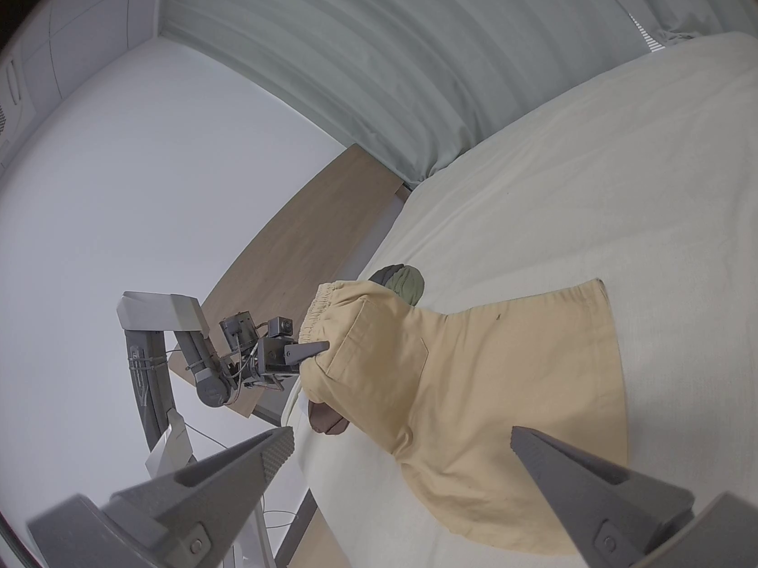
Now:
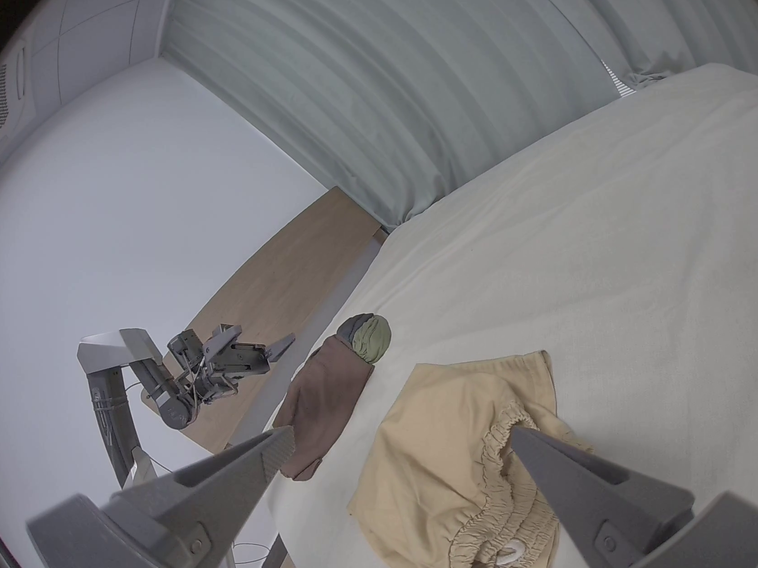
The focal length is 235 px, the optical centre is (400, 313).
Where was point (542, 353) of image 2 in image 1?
[599, 282]
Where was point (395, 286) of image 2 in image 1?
[424, 237]
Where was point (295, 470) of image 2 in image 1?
[327, 424]
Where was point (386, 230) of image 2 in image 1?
[409, 187]
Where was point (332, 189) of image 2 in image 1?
[351, 147]
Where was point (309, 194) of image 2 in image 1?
[327, 153]
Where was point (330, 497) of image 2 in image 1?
[366, 448]
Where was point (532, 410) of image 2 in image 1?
[589, 342]
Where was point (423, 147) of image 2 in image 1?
[446, 98]
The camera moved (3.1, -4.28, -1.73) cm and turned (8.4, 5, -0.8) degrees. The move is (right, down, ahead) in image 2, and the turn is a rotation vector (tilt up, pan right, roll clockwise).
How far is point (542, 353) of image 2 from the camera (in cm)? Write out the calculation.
Same point in image 1: (599, 282)
Lens distortion: too large to triangulate
Depth: about 23.8 cm
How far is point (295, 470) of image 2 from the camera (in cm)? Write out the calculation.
Same point in image 1: (327, 424)
Lens distortion: too large to triangulate
Depth: about 41.5 cm
